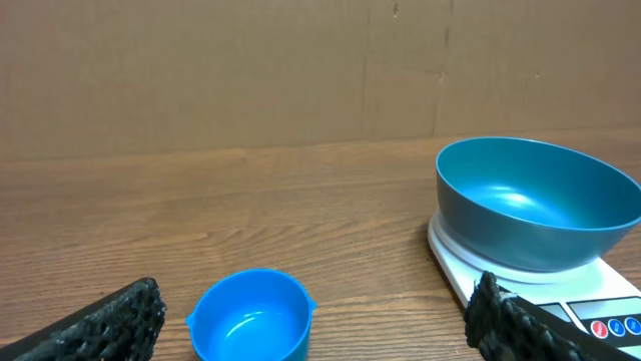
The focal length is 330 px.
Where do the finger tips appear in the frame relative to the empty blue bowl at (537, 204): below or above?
below
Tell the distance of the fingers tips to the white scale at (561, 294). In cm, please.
28.5 cm
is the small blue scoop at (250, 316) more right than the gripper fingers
no
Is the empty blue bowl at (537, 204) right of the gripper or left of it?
right
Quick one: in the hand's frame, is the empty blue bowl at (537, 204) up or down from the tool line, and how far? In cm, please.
10.8 cm down
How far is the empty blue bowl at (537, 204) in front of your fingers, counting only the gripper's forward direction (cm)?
23.9 cm
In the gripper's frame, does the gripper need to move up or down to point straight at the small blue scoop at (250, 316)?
down
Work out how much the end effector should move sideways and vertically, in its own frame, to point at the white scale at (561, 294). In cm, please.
20.8 cm right, then 13.8 cm down
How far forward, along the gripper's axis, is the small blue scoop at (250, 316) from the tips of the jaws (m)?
0.126 m
